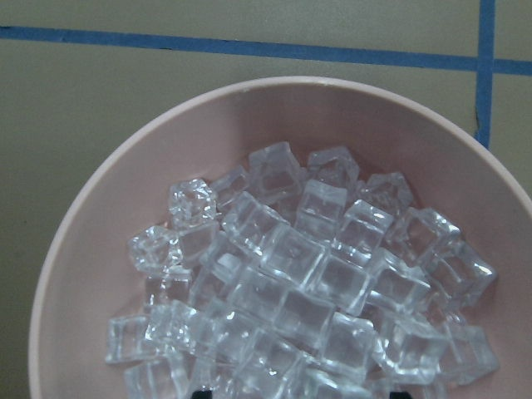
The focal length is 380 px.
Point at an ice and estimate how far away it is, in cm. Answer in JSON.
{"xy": [364, 226], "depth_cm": 18.7}
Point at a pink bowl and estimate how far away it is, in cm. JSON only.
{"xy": [89, 283], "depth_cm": 17.2}
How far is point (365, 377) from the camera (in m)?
0.176
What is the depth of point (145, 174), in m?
0.174
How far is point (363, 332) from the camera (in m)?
0.178
